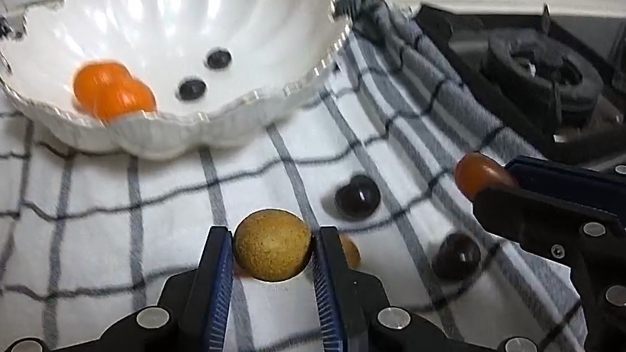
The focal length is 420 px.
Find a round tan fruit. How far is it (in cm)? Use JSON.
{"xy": [273, 245], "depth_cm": 10.9}
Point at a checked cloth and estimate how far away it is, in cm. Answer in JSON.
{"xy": [1, 249], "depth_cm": 22.0}
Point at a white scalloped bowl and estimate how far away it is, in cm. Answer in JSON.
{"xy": [277, 1], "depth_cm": 40.5}
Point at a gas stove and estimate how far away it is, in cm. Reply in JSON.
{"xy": [539, 69], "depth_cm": 31.6}
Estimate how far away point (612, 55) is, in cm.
45.0
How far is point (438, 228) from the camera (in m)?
0.24
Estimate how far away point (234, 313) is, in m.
0.20
